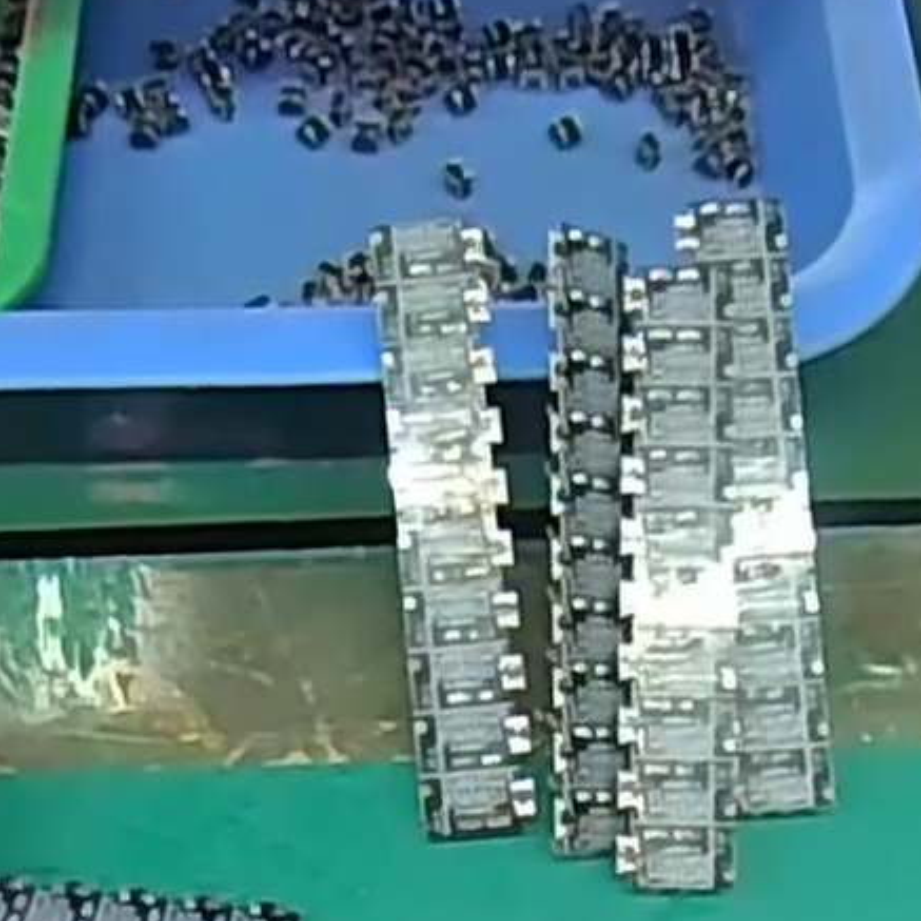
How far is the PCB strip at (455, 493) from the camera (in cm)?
27.2
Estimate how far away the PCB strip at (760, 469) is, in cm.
27.1
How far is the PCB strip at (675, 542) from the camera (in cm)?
26.8
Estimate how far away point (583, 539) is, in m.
0.266
